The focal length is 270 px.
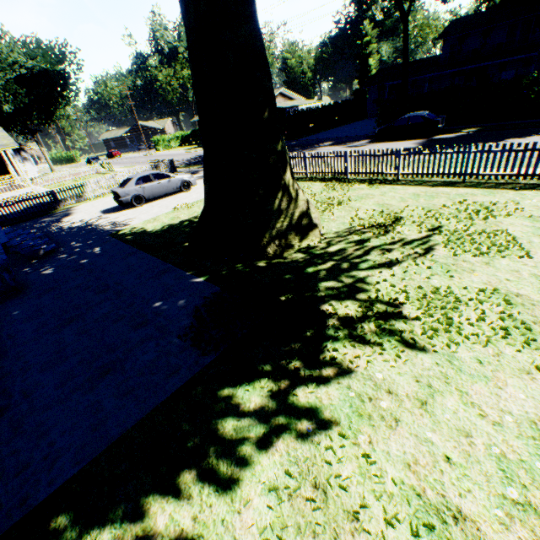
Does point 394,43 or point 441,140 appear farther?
point 394,43

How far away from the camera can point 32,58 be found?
2727 cm

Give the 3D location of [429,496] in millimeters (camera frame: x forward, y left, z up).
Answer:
(2684, -1581, -2252)

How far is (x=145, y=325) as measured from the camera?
585cm

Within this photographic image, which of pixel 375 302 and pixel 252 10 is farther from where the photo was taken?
pixel 252 10

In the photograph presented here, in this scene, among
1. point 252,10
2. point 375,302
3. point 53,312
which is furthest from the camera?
point 53,312

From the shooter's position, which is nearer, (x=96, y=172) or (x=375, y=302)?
(x=375, y=302)

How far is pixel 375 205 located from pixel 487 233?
12.2ft

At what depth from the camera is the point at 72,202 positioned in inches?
775

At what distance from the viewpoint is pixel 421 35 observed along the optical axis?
72500 millimetres

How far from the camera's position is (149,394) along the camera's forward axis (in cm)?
427

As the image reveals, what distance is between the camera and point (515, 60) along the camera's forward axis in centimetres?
3155

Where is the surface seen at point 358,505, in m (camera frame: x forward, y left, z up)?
(2.71, -0.88, -2.37)

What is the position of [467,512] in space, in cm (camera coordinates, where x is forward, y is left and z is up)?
(254, -186, -228)

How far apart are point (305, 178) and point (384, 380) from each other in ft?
43.4

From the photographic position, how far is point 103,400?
4.32m

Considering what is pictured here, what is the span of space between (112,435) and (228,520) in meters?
2.05

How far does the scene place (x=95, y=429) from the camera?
12.8 ft

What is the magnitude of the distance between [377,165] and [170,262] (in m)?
10.2

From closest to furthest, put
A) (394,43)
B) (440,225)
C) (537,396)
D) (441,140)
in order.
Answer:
(537,396) → (440,225) → (441,140) → (394,43)

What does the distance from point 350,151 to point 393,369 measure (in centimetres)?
1182

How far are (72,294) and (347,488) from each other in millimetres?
8137

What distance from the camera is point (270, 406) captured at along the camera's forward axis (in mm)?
3777
